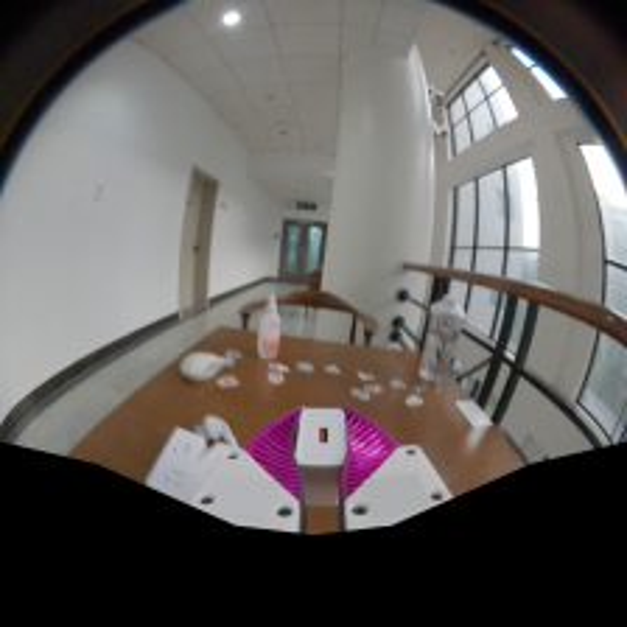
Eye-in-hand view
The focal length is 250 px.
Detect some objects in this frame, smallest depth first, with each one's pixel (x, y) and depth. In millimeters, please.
- white cable: [216, 429], 280 mm
- white paper card: [471, 412], 399 mm
- white computer mouse: [197, 365], 434 mm
- small sticker: [225, 382], 449 mm
- small sticker: [412, 401], 449 mm
- clear plastic bottle: [446, 323], 482 mm
- small sticker: [275, 379], 491 mm
- clear plastic bottle: [270, 323], 556 mm
- wooden chair: [298, 298], 1317 mm

